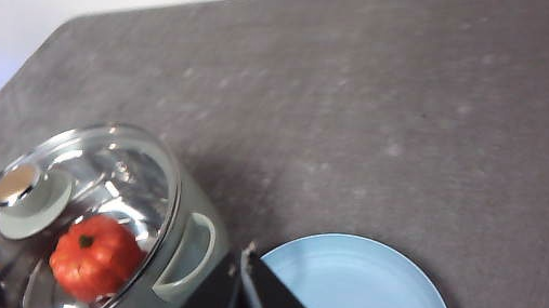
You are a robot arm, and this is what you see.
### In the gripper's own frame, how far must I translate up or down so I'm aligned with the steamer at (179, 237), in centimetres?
11.8 down

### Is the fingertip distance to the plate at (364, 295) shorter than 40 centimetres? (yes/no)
yes

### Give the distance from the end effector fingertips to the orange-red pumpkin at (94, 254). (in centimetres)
32.8

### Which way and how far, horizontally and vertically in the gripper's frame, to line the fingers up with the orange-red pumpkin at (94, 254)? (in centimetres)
12.9 left, then 15.3 down

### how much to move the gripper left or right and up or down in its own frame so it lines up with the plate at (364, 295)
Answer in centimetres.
10.9 right, then 18.7 down

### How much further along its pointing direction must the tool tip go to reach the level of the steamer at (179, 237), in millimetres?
227

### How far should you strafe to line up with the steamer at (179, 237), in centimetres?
4.9 left

